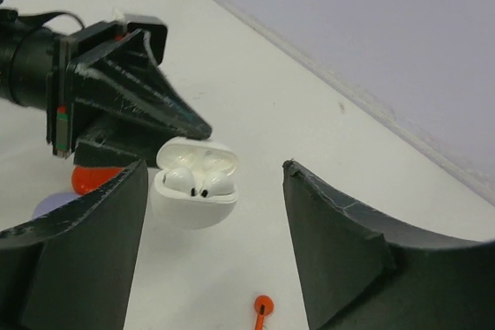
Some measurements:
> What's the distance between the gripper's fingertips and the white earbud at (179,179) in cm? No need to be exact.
4
